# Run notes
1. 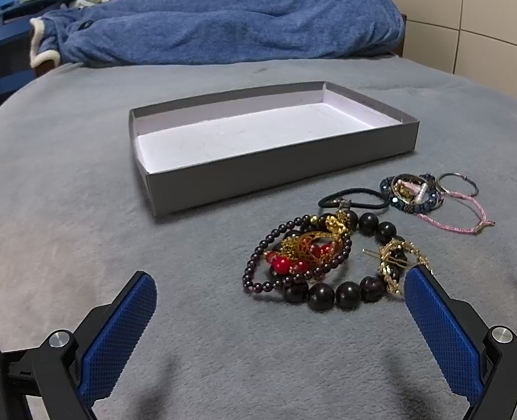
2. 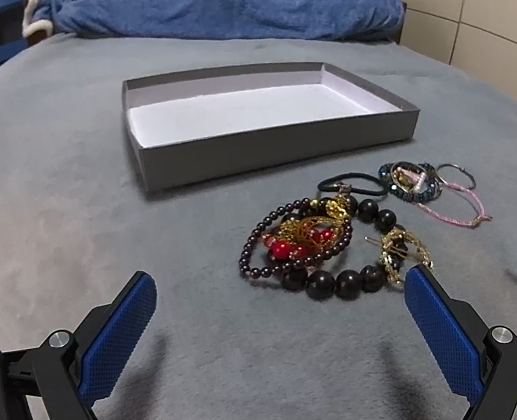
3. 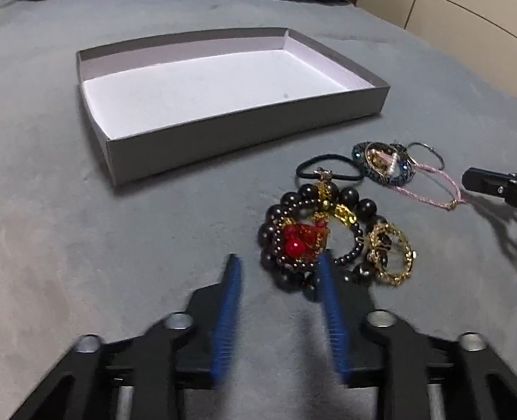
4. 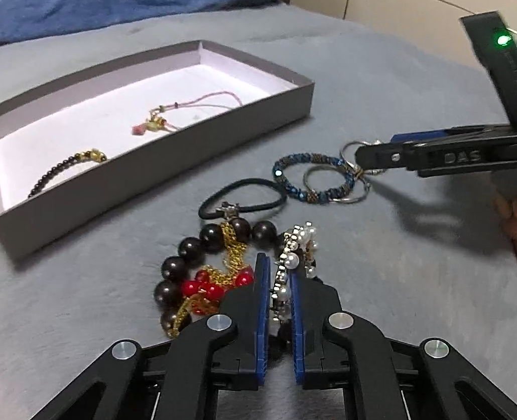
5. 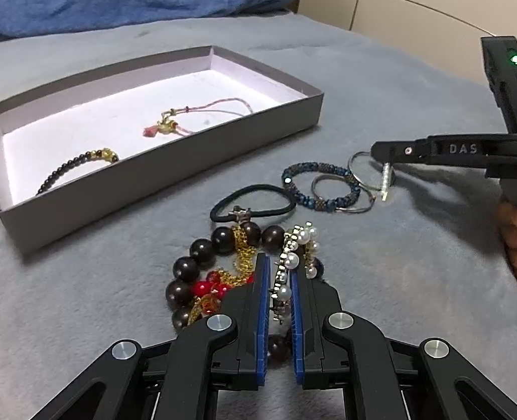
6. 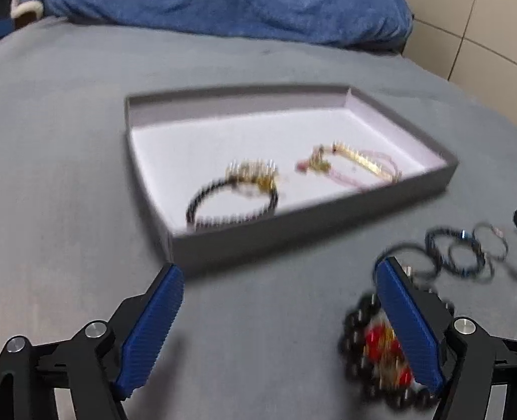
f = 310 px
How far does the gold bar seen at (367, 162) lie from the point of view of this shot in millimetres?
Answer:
approx. 300 mm
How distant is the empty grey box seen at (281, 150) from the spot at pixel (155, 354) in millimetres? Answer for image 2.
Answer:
approx. 176 mm
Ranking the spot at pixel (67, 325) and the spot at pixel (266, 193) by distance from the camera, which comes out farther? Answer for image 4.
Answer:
the spot at pixel (266, 193)
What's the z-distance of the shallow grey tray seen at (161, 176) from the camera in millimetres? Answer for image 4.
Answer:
approx. 202 mm
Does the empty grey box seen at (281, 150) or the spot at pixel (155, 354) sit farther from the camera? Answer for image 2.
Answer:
the empty grey box seen at (281, 150)
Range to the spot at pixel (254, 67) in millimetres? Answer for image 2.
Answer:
approx. 386 mm
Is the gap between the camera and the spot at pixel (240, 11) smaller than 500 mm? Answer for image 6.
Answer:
no
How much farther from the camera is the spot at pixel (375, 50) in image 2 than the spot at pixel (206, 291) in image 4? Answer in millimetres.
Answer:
720 mm
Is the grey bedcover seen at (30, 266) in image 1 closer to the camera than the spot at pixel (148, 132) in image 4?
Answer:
yes
